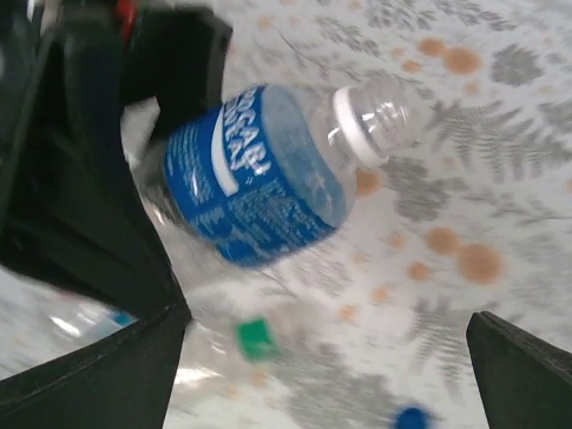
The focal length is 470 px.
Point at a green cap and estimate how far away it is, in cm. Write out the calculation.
Position in the image: (257, 336)
Opposite edges: (249, 321), (263, 361)
Apparent size = sqrt((263 - 249)^2 + (361 - 321)^2) = 42 px
Real size ≈ 3.6 cm
Depth = focal length * real size / apparent size = 470 * 3.6 / 42 = 40.3 cm
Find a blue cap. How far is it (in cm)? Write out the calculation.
Position in the image: (413, 424)
Opposite edges: (393, 425), (429, 425)
Apparent size = 429 - 393 = 36 px
Real size ≈ 3.0 cm
Depth = focal length * real size / apparent size = 470 * 3.0 / 36 = 39.2 cm
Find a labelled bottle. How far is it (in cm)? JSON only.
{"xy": [245, 179], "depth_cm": 15.9}
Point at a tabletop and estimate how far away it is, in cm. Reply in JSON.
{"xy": [564, 156], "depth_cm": 46.9}
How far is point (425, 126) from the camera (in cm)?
50.0
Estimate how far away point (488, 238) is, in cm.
44.1
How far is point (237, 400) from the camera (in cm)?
40.4
